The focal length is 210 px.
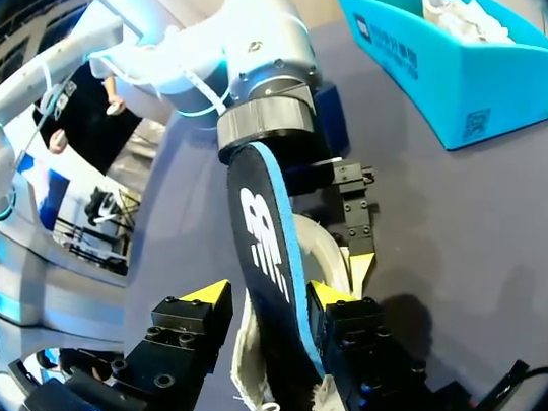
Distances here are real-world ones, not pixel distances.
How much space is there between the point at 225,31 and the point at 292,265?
0.827 ft

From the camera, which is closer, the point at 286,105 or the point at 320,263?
the point at 286,105

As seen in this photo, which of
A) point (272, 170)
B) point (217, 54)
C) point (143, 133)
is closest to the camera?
point (272, 170)

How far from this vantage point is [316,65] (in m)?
0.17

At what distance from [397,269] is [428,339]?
82 millimetres

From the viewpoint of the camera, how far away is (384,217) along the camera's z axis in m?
0.20

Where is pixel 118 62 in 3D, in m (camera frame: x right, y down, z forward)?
(-0.330, -0.305, 0.285)

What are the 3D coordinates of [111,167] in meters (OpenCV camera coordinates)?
(-0.820, -0.189, 0.838)

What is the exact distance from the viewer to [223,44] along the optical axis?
0.20 meters

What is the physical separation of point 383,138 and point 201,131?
0.42 m

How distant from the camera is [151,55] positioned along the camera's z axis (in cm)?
28.2

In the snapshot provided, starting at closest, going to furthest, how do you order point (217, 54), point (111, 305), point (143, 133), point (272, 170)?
point (272, 170), point (217, 54), point (111, 305), point (143, 133)

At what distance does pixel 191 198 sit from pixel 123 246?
7.704ft

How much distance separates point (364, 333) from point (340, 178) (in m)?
0.12

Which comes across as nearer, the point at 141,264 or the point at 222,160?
the point at 222,160

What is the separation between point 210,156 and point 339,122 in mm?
256

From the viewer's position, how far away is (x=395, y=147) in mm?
227

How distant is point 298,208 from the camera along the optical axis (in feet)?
0.85

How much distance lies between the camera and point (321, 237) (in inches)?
6.18

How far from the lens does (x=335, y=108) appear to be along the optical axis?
0.30 m

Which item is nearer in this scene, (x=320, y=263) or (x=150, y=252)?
(x=320, y=263)

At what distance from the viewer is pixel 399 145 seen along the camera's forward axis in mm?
225

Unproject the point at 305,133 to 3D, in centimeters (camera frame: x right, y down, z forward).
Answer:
(1.9, -4.2, 11.8)
